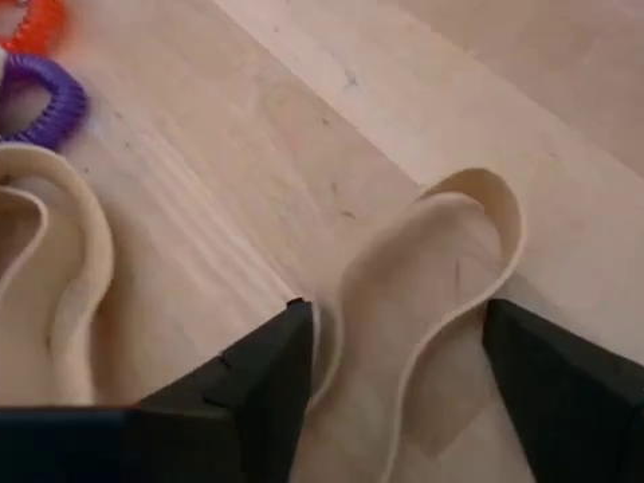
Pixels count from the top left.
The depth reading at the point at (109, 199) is 12 centimeters.
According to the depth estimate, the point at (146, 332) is 11 centimeters from the camera.
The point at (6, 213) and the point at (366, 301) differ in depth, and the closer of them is the point at (366, 301).
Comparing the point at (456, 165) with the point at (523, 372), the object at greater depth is the point at (456, 165).
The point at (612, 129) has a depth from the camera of 10 centimeters.
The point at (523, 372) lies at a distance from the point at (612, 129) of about 7 centimeters.
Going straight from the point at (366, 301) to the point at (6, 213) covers 10 centimeters.
